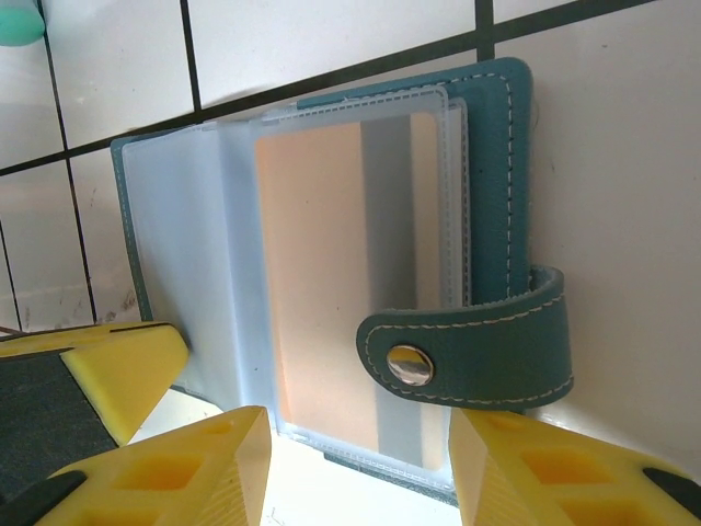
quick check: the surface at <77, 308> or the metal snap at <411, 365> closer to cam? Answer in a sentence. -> In the comparison between the surface at <77, 308> and the metal snap at <411, 365>, the closer to the camera is the metal snap at <411, 365>.
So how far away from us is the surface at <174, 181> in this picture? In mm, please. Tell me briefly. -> The surface at <174, 181> sits 136 mm from the camera.
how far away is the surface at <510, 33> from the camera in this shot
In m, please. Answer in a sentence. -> From the viewpoint of this photo, the surface at <510, 33> is 0.092 m away.
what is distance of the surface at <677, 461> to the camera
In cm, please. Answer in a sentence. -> In this image, the depth of the surface at <677, 461> is roughly 8.9 cm.
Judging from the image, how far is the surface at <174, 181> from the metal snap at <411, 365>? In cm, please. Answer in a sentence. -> The straight-line distance between the surface at <174, 181> and the metal snap at <411, 365> is 9.6 cm.
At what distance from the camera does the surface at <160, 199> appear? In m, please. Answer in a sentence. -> The surface at <160, 199> lies at roughly 0.143 m from the camera.
